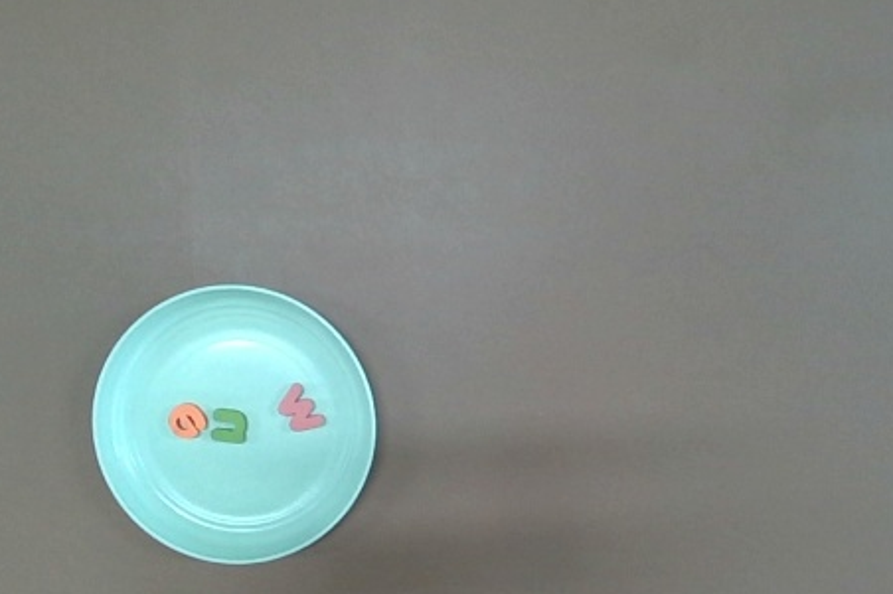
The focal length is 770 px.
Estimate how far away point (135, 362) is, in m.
0.540
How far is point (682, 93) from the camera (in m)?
0.526
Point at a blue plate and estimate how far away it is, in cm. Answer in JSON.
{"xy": [232, 395], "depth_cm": 55.1}
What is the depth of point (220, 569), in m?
0.572
